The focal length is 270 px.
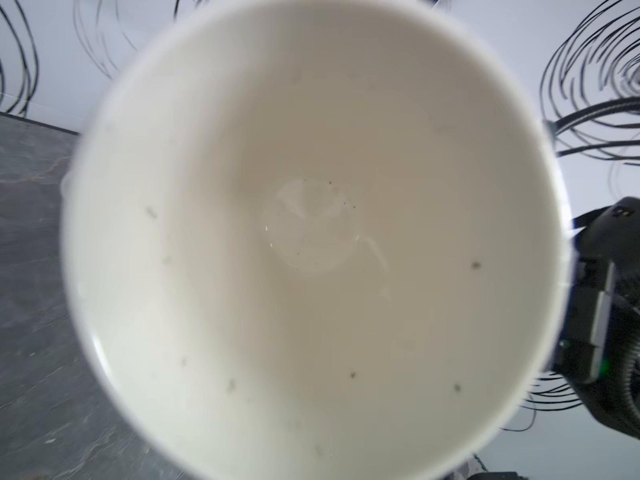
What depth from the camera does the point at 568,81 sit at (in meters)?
0.57

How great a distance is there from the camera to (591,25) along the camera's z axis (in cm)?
56.2

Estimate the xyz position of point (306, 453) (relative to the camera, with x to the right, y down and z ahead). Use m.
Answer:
(-0.003, 0.048, 0.063)

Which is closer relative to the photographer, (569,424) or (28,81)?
(28,81)

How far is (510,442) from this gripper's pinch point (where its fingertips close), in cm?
75.3

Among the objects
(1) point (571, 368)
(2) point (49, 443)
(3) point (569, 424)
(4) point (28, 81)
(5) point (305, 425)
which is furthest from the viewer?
(3) point (569, 424)

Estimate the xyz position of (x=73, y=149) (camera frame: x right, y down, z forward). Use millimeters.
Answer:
(-383, -131, 387)

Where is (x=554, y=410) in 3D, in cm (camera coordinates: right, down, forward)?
(46.7, 32.0, 57.3)

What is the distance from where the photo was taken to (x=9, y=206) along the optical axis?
0.910 ft

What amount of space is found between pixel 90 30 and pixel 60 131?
152 millimetres

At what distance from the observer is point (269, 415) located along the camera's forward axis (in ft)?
0.24

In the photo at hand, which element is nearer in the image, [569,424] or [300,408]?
[300,408]

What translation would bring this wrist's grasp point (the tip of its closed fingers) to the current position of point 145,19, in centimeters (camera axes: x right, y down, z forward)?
(-26.8, -37.8, 31.4)

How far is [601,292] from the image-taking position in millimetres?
153

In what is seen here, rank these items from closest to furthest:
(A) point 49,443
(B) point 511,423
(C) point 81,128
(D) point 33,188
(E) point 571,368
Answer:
1. (E) point 571,368
2. (A) point 49,443
3. (D) point 33,188
4. (C) point 81,128
5. (B) point 511,423

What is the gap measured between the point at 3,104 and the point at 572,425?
1113mm

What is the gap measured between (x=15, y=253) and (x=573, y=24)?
0.96m

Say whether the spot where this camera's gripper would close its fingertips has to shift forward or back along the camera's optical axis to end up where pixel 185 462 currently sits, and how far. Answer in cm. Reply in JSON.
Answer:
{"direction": "back", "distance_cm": 4.1}

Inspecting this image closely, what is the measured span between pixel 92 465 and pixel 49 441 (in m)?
0.04

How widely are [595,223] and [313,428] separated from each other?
0.26 m

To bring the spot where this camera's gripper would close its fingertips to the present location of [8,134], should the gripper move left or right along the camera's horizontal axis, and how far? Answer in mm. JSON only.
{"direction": "left", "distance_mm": 411}

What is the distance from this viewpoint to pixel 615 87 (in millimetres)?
544

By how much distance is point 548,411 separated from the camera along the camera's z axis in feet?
1.89

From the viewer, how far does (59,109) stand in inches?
16.15

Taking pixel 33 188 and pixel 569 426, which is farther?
pixel 569 426

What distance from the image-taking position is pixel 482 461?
0.63 metres

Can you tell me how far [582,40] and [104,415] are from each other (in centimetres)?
92.9
